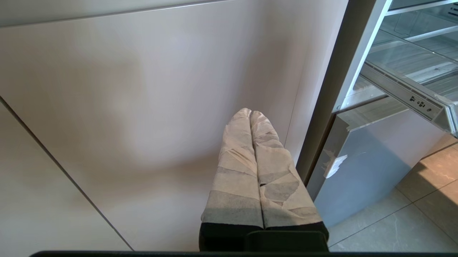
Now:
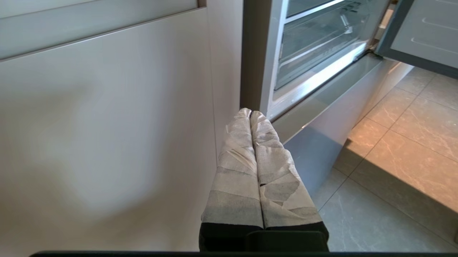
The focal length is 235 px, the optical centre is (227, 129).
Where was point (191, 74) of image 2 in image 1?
[294, 44]
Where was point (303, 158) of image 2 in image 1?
[368, 156]
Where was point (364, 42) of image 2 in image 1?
out of view
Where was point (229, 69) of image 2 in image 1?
[324, 48]
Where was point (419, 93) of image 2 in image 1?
out of view
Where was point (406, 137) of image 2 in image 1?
out of view
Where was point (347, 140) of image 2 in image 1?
[421, 165]
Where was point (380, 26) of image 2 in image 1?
out of view
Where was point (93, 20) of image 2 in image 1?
out of view
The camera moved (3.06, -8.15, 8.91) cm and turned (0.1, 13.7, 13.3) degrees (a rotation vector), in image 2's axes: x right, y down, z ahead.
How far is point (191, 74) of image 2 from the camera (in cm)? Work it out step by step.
Same point in image 1: (294, 44)
Lens distortion: small
Without the rotation = (294, 44) rotated by (-0.1, -13.7, -13.3) degrees = (216, 40)
Shift in y = 40 - 74 = -34 px
Pixels from centre = 40 - 129 = -89 px
Depth = (focal length · move down - pixels from centre · move ahead) / shift = (235 · (-8.15) - (-89) · 8.91) / (-34) = (-1915.25 - (-792.99)) / (-34) = -1122.26 / (-34) = 33.0 cm
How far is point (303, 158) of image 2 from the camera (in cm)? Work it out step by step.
Same point in image 1: (368, 156)
Lens distortion: small
Without the rotation = (368, 156) rotated by (-0.1, -13.7, -13.3) degrees = (303, 130)
Shift in y = 130 - 158 = -28 px
Pixels from centre = 130 - 129 = 1 px
Depth = (focal length · move down - pixels from centre · move ahead) / shift = (235 · (-8.15) - 1 · 8.91) / (-28) = (-1915.25 - 8.91) / (-28) = -1924.16 / (-28) = 68.7 cm
